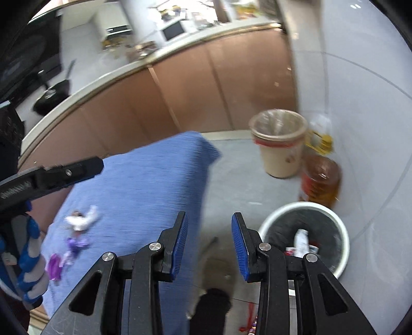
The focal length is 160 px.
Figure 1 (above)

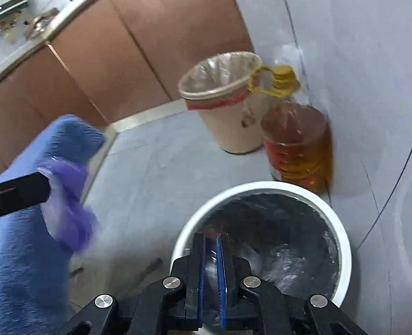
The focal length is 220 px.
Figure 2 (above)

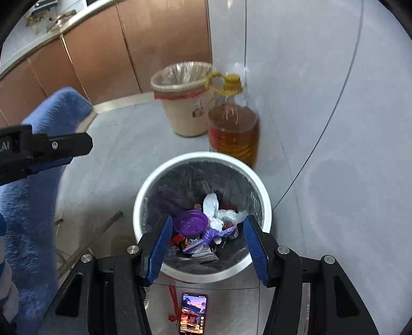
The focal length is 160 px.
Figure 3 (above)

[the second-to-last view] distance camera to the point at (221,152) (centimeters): 80
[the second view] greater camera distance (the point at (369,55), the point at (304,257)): point at (304,257)
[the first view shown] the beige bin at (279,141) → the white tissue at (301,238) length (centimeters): 39
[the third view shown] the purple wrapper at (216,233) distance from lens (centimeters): 35
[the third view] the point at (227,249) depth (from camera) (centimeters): 34
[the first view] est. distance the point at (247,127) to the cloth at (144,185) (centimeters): 91
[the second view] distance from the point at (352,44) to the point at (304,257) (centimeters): 35
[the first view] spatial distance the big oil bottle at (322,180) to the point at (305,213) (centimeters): 16
